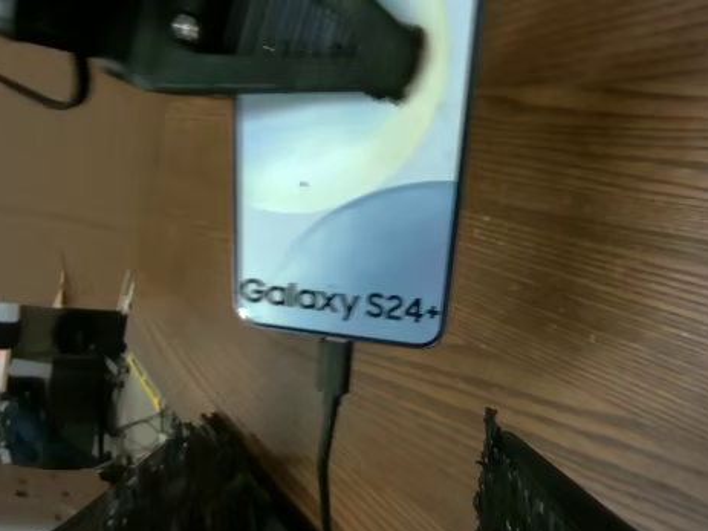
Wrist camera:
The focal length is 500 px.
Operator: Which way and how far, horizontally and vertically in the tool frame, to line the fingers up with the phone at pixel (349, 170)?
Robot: left: 3 mm, up: 35 mm
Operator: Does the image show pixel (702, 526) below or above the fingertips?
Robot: below
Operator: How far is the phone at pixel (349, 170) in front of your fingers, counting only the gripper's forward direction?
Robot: 87 mm
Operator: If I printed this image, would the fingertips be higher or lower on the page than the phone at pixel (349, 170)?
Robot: lower
